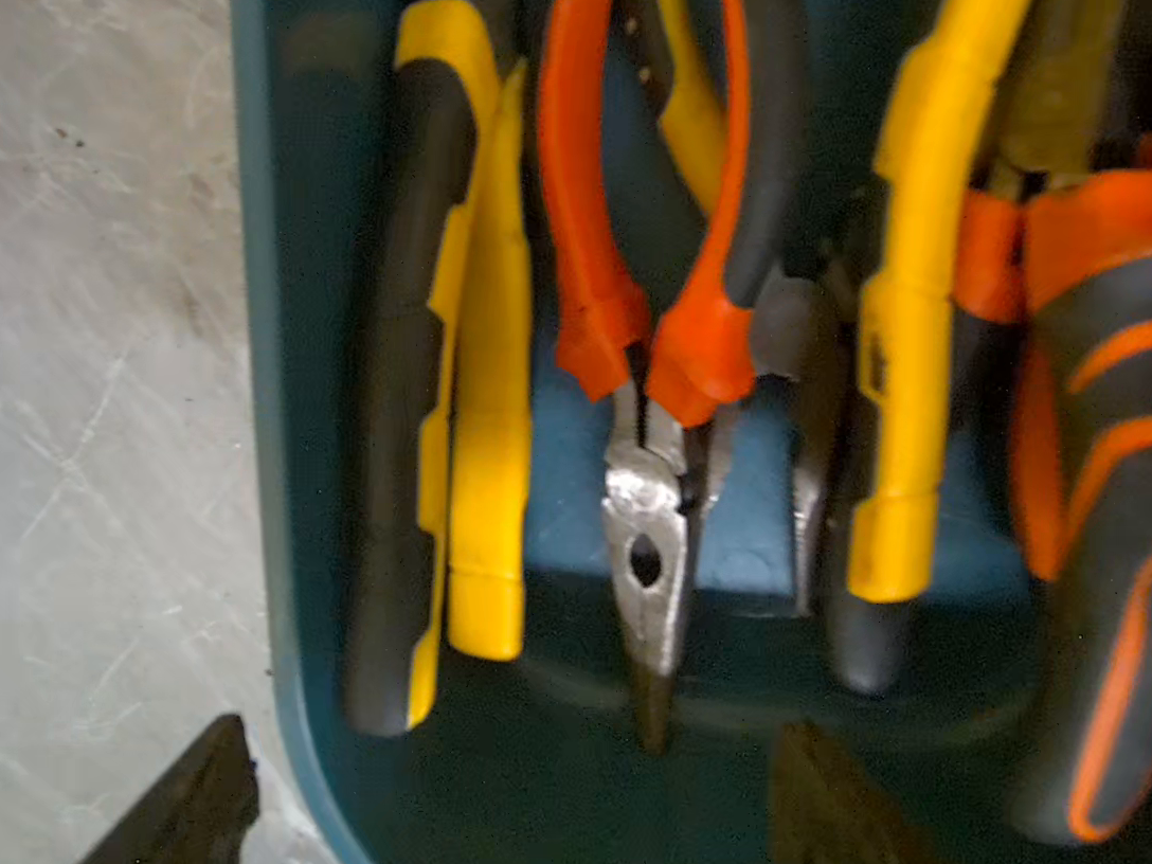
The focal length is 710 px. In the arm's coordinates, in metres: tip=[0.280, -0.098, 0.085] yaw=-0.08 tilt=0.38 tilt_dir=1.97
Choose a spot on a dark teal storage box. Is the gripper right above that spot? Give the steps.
Dark teal storage box: pixel (561, 859)
Going straight down, the gripper lands at: (559, 536)
Error right in the image ≈ 0.005 m
Error up in the image ≈ -0.042 m
Image right, in the arm's axes = (cos(yaw), sin(yaw)) = (cos(-0.08), sin(-0.08)) = (0.997, -0.080)
Image up, in the arm's axes = (-sin(yaw), cos(yaw)) = (0.080, 0.997)
Move = error right · image right + error up · image up = 0.005 · (0.997, -0.080) + (-0.042) · (0.080, 0.997) = (0.002, -0.042) m
New position = tip + move = (0.280, -0.098) + (0.002, -0.042) = (0.282, -0.140) m
Length of the move = √(0.002² + (-0.042)²) = 0.042 m
Lined up (within 0.02 m)? 0.042 ≥ 0.02, so no
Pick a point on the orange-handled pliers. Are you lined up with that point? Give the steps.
Orange-handled pliers: pixel (675, 405)
Going straight down, the gripper lands at: (559, 536)
Error right in the image ≈ 0.024 m
Error up in the image ≈ 0.036 m
Image right, in the arm's axes = (cos(yaw), sin(yaw)) = (cos(-0.08), sin(-0.08)) = (0.997, -0.080)
Image up, in the arm's axes = (-sin(yaw), cos(yaw)) = (0.080, 0.997)
Move = error right · image right + error up · image up = 0.024 · (0.997, -0.080) + 0.036 · (0.080, 0.997) = (0.027, 0.034) m
New position = tip + move = (0.280, -0.098) + (0.027, 0.034) = (0.307, -0.064) m
Length of the move = √(0.027² + 0.034²) = 0.043 m
Lined up (within 0.02 m)? 0.043 ≥ 0.02, so no
